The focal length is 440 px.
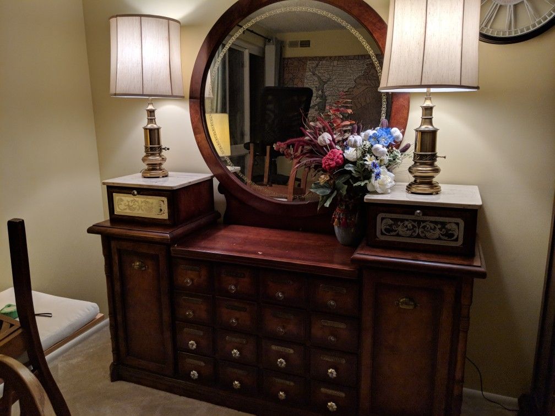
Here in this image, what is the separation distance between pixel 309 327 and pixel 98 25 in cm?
193

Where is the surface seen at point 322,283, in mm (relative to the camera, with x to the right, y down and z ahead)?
(172, 287, 1651)

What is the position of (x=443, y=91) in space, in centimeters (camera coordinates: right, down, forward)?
(65, -46, 171)

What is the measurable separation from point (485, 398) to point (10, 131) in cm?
255

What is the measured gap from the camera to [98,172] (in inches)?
101

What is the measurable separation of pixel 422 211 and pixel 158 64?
1289 millimetres

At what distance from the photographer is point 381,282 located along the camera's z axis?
155 centimetres

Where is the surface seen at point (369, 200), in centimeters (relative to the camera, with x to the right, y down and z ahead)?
(33, -3, 154)

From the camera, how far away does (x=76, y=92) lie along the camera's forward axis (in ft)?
7.83

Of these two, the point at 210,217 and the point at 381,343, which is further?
the point at 210,217

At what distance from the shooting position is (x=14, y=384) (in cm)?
75

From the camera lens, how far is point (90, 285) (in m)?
2.60

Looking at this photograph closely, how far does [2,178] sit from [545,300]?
8.12 feet

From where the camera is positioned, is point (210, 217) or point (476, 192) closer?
point (476, 192)

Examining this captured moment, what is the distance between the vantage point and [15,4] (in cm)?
205

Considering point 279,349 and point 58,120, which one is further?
point 58,120

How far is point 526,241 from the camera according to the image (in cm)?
179

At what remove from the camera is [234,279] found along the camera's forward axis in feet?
5.86

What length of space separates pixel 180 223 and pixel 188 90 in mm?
697

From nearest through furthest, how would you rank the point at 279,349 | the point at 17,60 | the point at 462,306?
the point at 462,306
the point at 279,349
the point at 17,60

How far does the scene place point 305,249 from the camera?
1789 millimetres

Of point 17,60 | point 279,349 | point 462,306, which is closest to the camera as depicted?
point 462,306

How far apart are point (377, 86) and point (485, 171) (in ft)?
1.85
